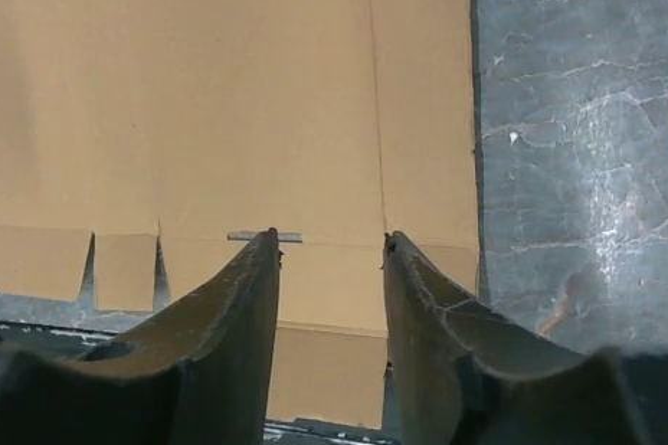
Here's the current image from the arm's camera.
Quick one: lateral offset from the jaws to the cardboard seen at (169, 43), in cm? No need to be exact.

11 cm to the left

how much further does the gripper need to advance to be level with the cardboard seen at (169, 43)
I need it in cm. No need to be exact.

about 24 cm

